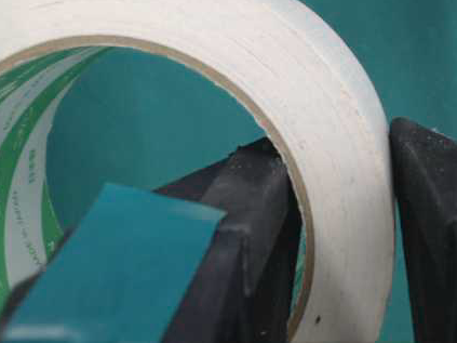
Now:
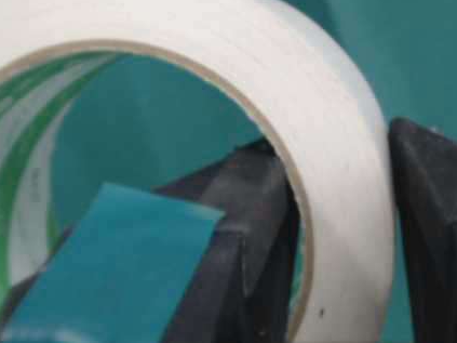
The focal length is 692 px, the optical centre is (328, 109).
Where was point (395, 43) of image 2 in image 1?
out of view
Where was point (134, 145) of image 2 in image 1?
hidden
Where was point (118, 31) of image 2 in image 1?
moved
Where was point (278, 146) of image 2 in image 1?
moved
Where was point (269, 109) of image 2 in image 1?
moved
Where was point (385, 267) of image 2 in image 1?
moved
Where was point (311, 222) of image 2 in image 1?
moved
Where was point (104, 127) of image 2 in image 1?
hidden
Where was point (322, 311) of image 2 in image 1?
moved
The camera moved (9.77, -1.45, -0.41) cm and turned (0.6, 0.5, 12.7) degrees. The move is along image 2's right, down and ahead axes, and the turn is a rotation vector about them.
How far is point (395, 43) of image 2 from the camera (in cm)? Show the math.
In image 1: out of view, so can't triangulate
Depth by eye ≈ 33.4 cm
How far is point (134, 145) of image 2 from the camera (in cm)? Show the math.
In image 1: hidden, so can't triangulate
Depth by eye ≈ 34.3 cm
